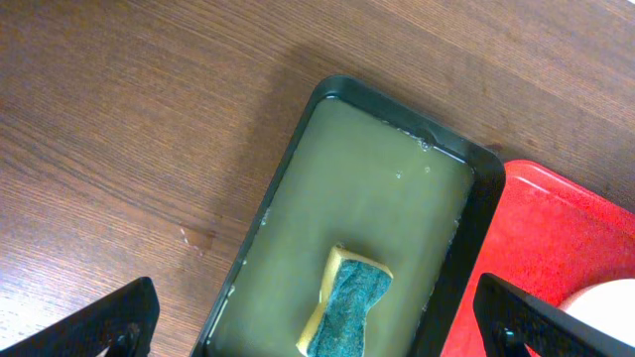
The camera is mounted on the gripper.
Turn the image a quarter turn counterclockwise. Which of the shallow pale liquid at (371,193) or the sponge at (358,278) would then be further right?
the sponge

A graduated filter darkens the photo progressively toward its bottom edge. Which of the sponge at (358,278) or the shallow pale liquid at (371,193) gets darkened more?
the sponge

